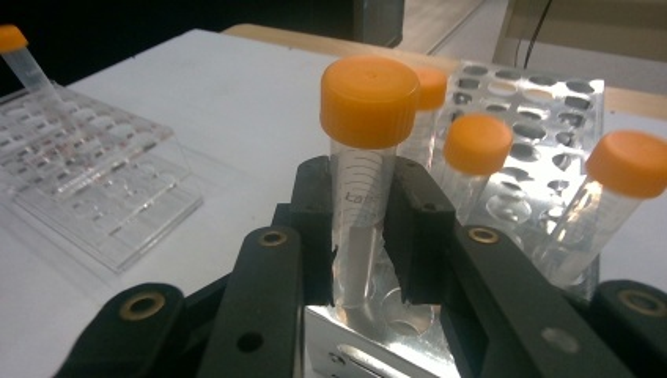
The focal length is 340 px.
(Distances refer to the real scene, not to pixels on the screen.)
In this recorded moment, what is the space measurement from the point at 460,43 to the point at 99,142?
8.139ft

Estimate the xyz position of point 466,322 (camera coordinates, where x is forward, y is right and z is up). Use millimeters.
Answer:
(69, 27, -27)

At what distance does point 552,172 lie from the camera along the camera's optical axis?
177 mm

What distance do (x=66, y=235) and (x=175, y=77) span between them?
10.26 inches

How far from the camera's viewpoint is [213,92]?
41.4 centimetres

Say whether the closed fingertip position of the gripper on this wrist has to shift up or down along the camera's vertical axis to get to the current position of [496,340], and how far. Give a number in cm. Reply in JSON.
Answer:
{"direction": "down", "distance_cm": 1.8}

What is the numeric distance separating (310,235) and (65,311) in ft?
0.74

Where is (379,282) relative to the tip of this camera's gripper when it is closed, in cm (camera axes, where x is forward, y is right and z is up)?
(2.4, 1.0, -3.1)

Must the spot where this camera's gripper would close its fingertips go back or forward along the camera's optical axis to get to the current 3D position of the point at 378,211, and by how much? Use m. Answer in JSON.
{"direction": "back", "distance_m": 0.026}

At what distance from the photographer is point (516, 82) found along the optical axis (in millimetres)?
249

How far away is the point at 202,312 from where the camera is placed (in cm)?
6.6

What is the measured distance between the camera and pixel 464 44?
225.4 centimetres

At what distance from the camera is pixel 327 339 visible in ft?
0.47

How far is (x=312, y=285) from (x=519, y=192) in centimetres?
13.3

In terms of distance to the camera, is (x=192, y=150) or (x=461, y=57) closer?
(x=192, y=150)

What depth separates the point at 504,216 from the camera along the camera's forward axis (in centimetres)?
15.7

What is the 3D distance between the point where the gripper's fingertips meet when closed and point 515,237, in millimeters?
80

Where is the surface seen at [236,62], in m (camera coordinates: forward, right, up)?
(0.473, -0.133, 0.175)

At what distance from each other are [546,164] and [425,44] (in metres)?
2.35

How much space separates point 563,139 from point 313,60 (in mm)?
347

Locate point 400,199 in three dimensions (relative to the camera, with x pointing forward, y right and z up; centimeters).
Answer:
(8.4, 1.7, -0.3)

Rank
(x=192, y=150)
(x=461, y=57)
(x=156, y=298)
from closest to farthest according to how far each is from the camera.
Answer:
(x=156, y=298)
(x=192, y=150)
(x=461, y=57)

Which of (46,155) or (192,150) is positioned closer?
(46,155)

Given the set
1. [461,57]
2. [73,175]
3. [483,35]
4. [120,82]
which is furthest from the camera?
[483,35]

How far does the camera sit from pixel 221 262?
23.7cm

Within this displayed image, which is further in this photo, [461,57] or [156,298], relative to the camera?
[461,57]

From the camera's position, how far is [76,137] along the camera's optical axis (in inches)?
9.11
